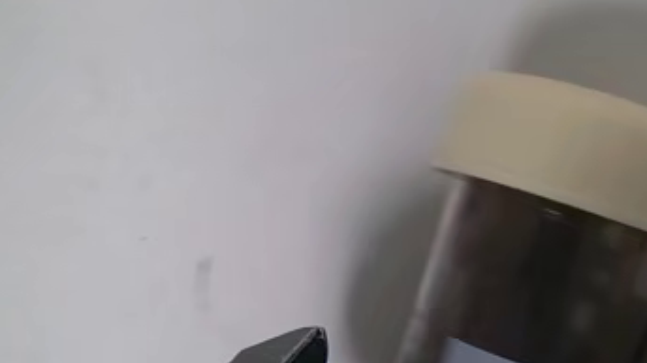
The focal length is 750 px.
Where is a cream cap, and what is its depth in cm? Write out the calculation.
Position in the image: (582, 147)
Edges: (573, 205), (608, 94)
Size in pixels = sqrt((608 - 573)^2 + (205 - 94)^2) = 116 px
Physical size: about 1.3 cm
Depth = focal length * physical size / size in pixels = 750 * 1.3 / 116 = 8.4 cm
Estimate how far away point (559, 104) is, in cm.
8.1
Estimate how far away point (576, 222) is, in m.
0.082
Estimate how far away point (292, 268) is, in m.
0.117
